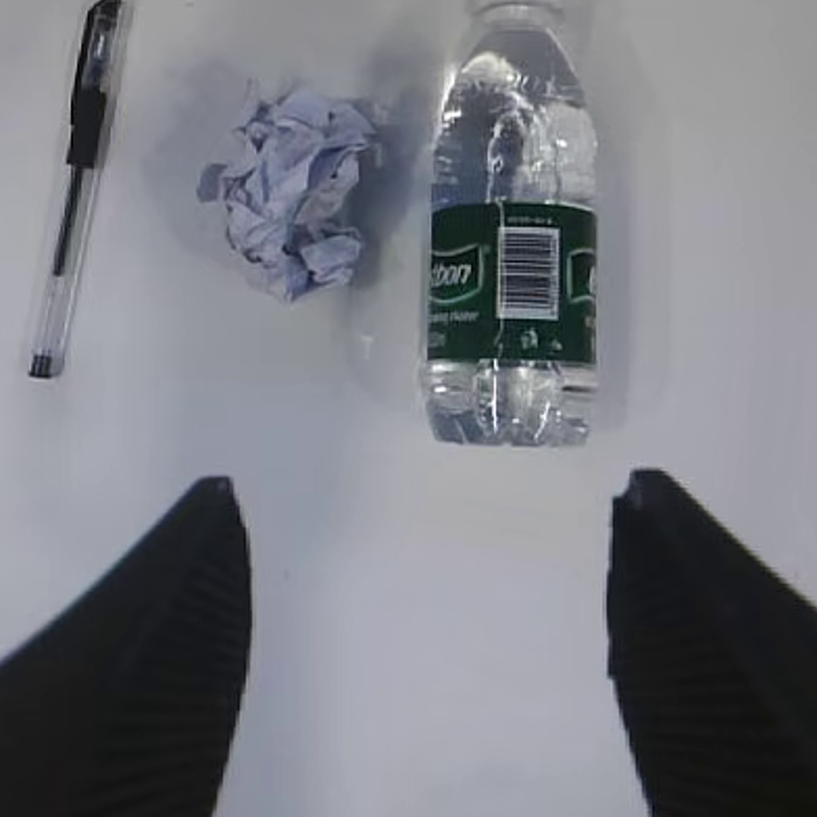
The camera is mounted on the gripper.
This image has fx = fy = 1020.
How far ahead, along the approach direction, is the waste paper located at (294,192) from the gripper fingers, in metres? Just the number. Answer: 0.226
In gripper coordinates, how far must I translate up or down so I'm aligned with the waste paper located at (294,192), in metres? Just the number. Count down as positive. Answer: 0.039
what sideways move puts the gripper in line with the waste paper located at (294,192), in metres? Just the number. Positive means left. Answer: 0.038
